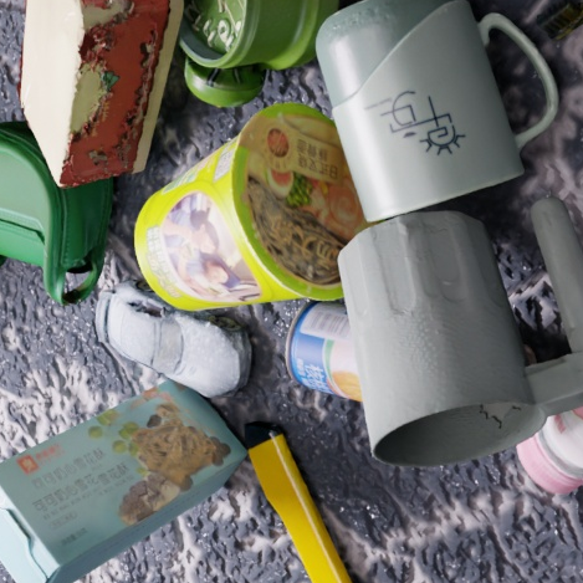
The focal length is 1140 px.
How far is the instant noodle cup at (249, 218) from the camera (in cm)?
66.6
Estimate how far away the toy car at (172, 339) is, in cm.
76.7
